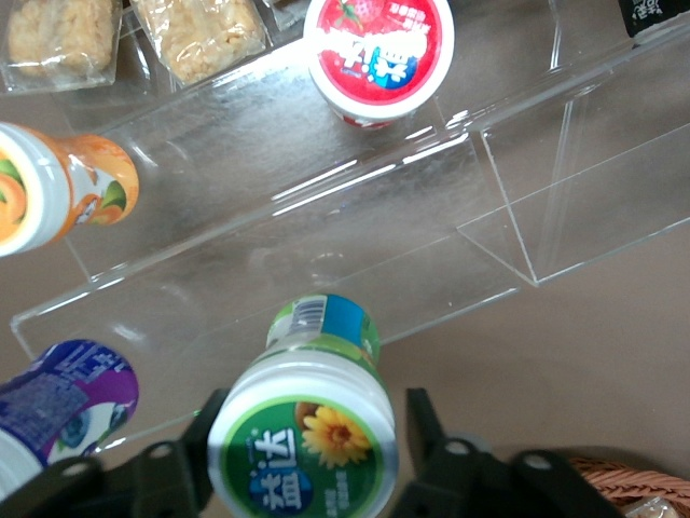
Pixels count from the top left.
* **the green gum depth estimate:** 113 mm.
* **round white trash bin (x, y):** Not visible.
